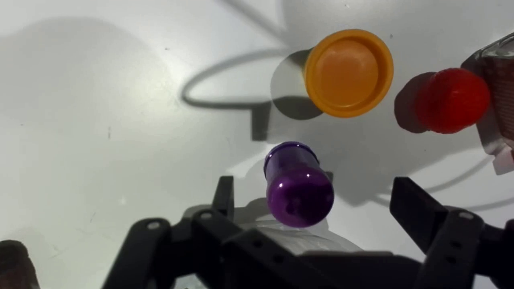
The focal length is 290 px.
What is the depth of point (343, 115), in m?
0.180
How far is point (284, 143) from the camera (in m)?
0.242
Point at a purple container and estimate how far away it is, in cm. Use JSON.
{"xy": [300, 190], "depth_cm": 19.2}
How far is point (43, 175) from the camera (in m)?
0.248
